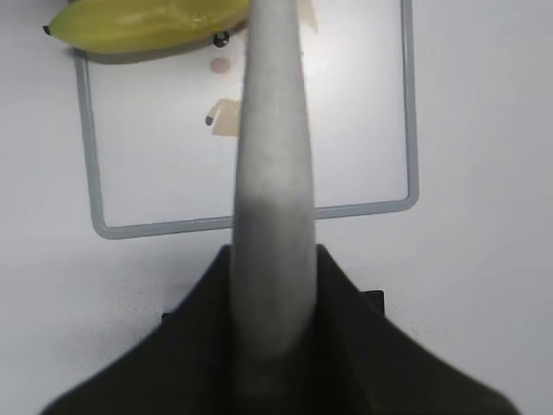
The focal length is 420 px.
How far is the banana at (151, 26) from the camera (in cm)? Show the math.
Actual size: about 10.9 cm
Edge pixels: (44, 26), (234, 26)
Apparent size = 234 - 44 = 190 px
Depth = focal length * actual size / apparent size = 420 * 10.9 / 190 = 24.1 cm
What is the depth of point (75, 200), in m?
0.29
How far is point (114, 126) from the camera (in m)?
0.28
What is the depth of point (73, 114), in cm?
28.2
